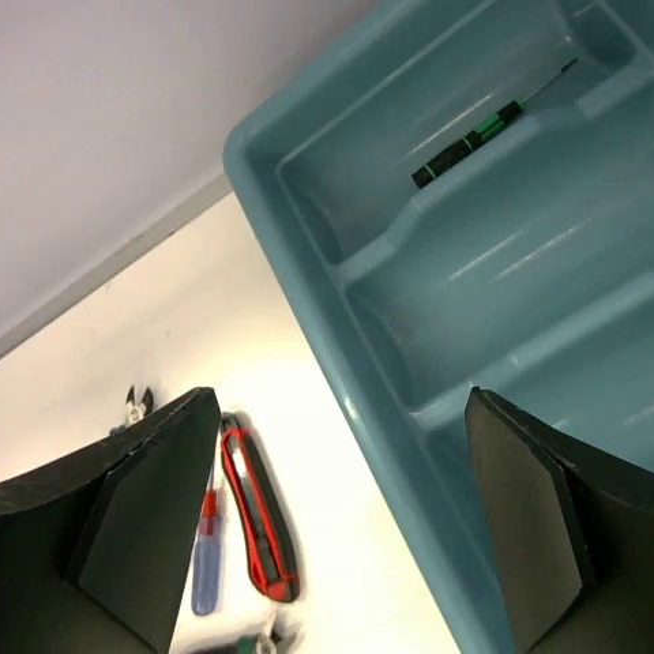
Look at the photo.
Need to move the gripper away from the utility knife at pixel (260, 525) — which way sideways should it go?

Right.

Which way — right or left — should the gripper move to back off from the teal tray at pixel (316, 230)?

Right.

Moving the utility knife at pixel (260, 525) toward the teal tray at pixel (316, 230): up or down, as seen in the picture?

Up.

